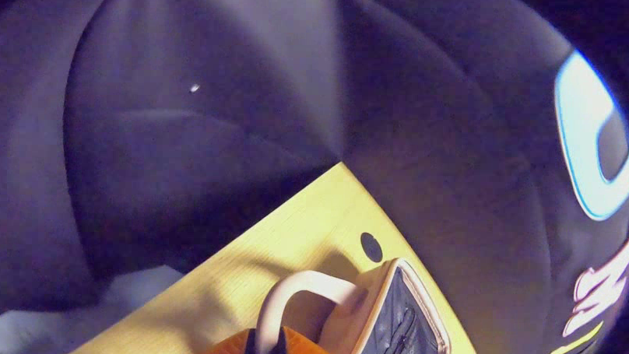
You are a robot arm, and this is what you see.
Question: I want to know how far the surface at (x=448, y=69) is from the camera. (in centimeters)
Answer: 27.3 cm

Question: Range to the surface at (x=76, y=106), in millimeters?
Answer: 185 mm

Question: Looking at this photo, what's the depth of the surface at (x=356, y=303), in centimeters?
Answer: 19.1 cm

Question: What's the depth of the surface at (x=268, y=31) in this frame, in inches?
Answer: 10.6 in

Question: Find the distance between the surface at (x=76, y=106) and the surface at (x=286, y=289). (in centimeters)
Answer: 32.6 cm

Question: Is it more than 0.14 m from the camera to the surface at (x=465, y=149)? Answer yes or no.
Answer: yes

